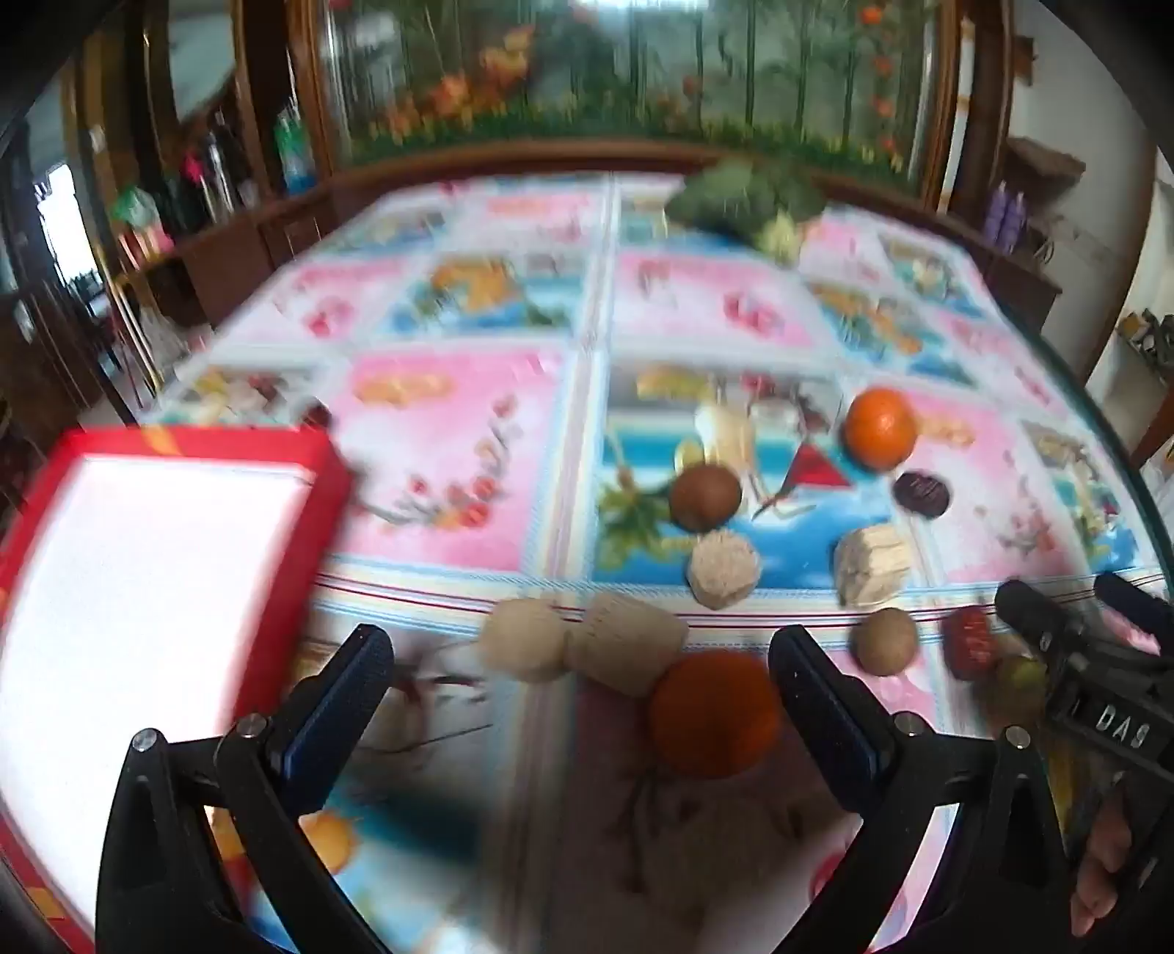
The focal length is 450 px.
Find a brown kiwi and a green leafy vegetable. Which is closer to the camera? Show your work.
Brown kiwi: at (705, 495), depth ≈ 14.2 cm
Green leafy vegetable: at (742, 196), depth ≈ 30.5 cm
Comparison: 14.2 < 30.5
Answer: brown kiwi
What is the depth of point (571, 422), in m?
0.19
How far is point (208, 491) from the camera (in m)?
0.16
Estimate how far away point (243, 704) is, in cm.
9.1
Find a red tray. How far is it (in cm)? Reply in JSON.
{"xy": [197, 439], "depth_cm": 15.4}
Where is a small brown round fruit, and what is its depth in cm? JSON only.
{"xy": [886, 639], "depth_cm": 10.9}
